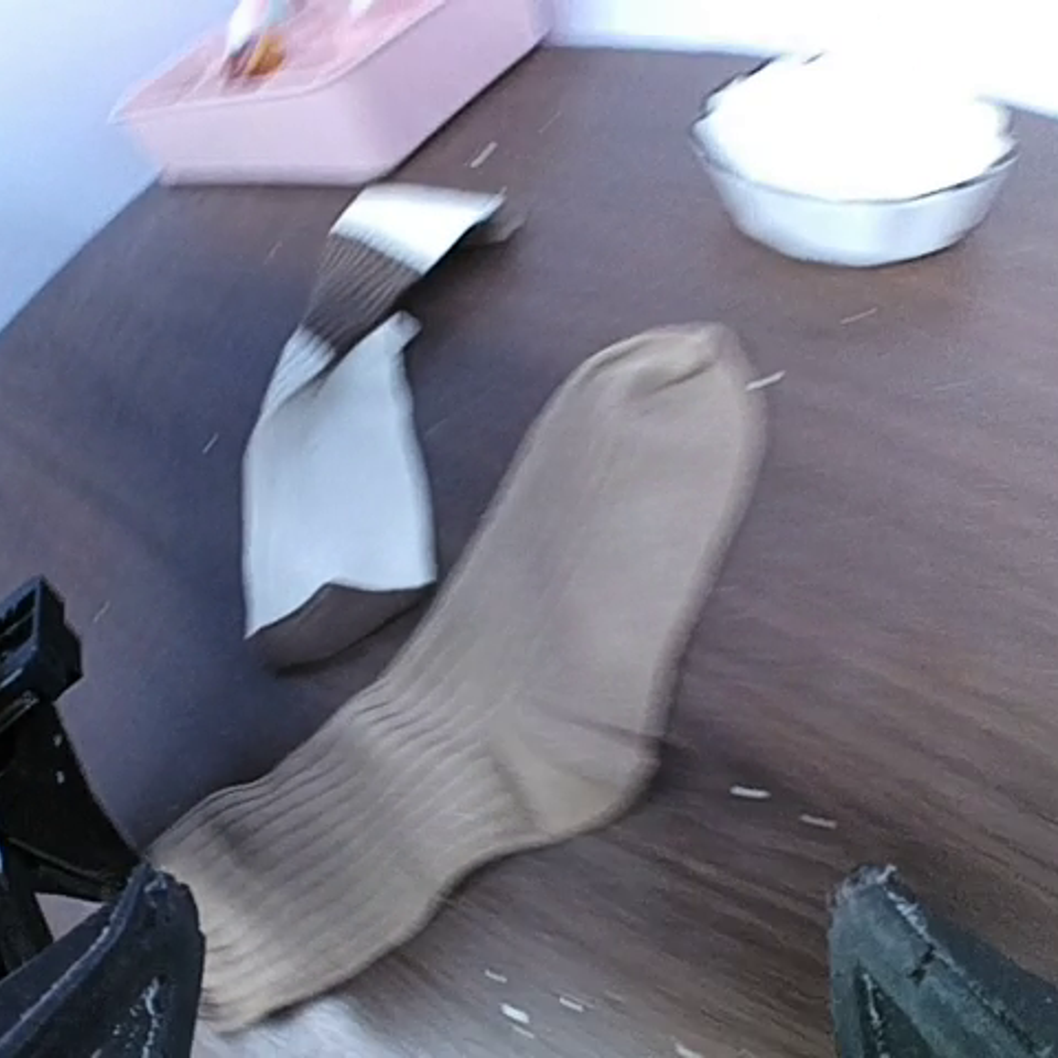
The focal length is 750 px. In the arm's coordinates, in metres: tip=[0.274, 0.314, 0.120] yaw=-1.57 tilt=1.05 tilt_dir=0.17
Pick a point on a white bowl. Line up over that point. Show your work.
White bowl: at (865, 232)
Where the gripper would land: (630, 949)
Offset right in the image ≈ 0.128 m
Offset up in the image ≈ 0.238 m
Image right, in the arm's axes = (cos(yaw), sin(yaw)) = (cos(-1.57), sin(-1.57)) = (0.001, -1.000)
Image up, in the arm's axes = (-sin(yaw), cos(yaw)) = (1.000, 0.001)
Move = offset right × image right + offset up × image up = 0.128 × (0.001, -1.000) + 0.238 × (1.000, 0.001) = (0.238, -0.128) m
Goal = tip + move = (0.274, 0.314) + (0.238, -0.128) = (0.512, 0.186) m
Length of the move = √(0.238² + (-0.128)²) = 0.270 m
Lined up already (within 0.02 m)? 0.270 ≥ 0.02, so no
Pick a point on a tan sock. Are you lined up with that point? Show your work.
Tan sock: at (505, 737)
Where the gripper would land: (630, 949)
Offset right in the image ≈ -0.034 m
Offset up in the image ≈ 0.067 m
Image right, in the arm's axes = (cos(yaw), sin(yaw)) = (cos(-1.57), sin(-1.57)) = (0.001, -1.000)
Image up, in the arm's axes = (-sin(yaw), cos(yaw)) = (1.000, 0.001)
Move = offset right × image right + offset up × image up = -0.034 × (0.001, -1.000) + 0.067 × (1.000, 0.001) = (0.067, 0.034) m
Goal = tip + move = (0.274, 0.314) + (0.067, 0.034) = (0.341, 0.348) m
Length of the move = √(0.067² + 0.034²) = 0.075 m
Lined up (within 0.02 m)? 0.075 ≥ 0.02, so no
